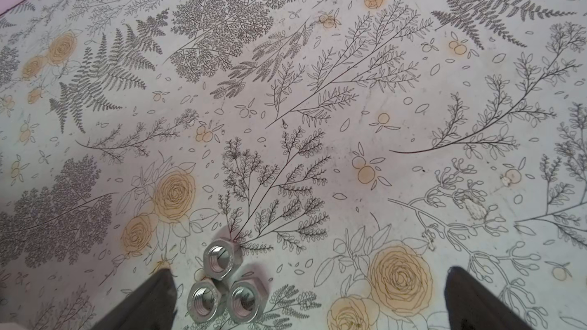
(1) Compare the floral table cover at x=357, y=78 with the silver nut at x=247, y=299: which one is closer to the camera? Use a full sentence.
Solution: When the floral table cover at x=357, y=78 and the silver nut at x=247, y=299 are compared by distance to the camera, the closer is the silver nut.
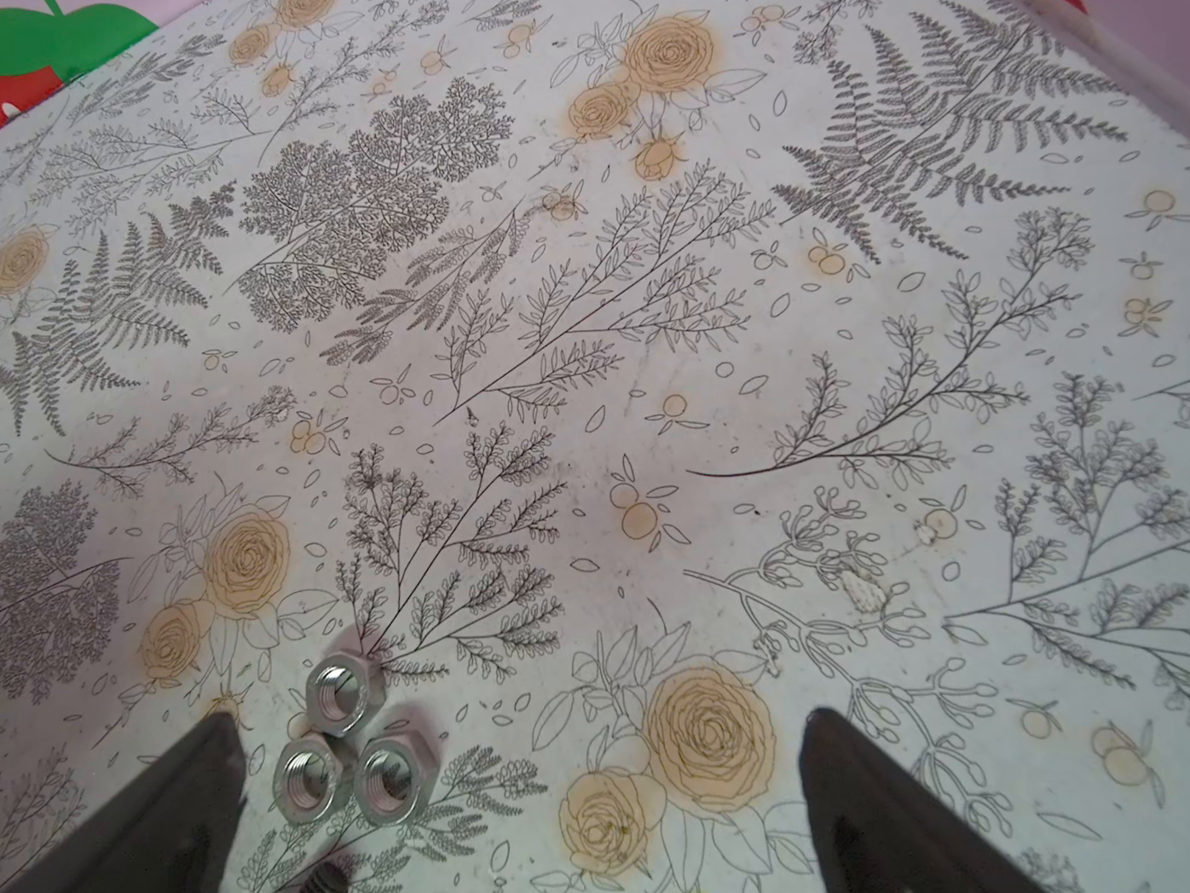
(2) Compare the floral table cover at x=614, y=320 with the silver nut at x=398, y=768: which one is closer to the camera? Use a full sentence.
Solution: When the floral table cover at x=614, y=320 and the silver nut at x=398, y=768 are compared by distance to the camera, the closer is the silver nut.
